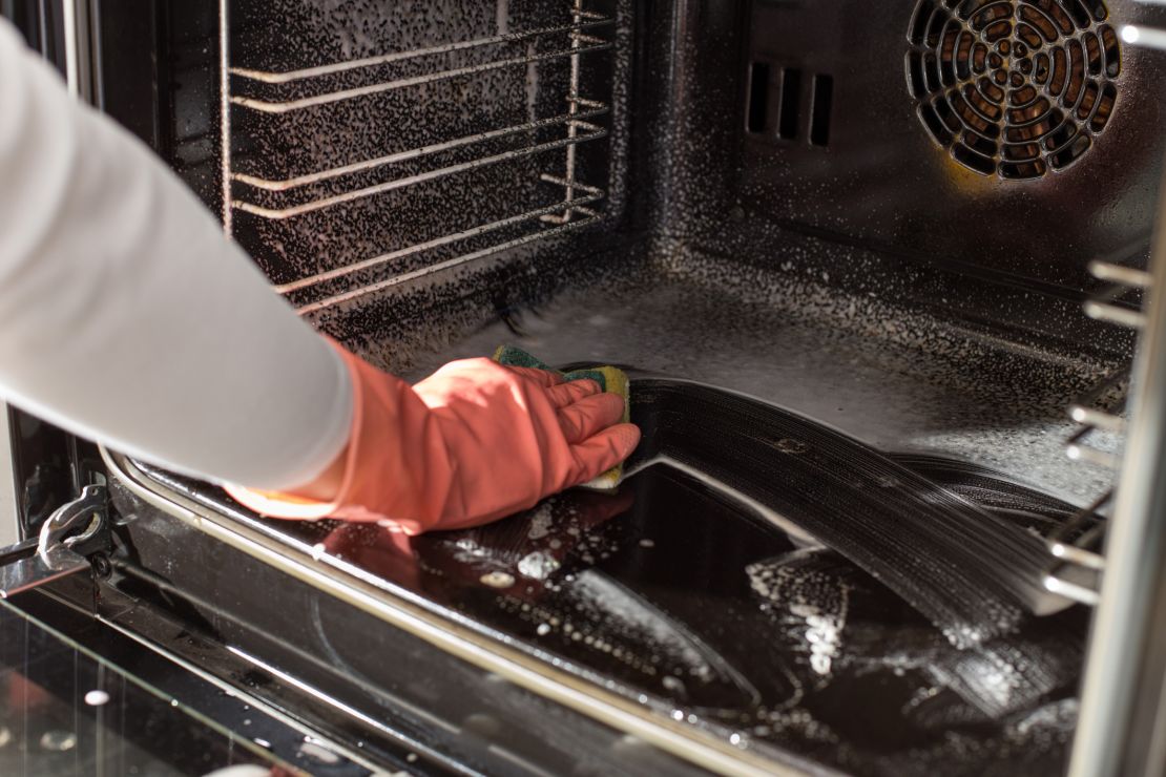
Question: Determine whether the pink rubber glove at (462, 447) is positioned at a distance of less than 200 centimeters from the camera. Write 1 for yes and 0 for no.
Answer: 1

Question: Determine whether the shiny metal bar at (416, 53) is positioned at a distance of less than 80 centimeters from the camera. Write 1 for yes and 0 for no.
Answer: 0

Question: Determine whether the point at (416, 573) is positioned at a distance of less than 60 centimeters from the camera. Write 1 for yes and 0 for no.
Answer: 0

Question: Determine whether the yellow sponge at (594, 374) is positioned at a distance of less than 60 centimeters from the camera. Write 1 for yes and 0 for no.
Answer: 0

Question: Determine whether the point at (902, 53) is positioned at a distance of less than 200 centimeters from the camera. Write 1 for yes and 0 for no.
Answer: 1

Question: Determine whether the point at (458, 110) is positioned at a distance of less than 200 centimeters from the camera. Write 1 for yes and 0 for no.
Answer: 1

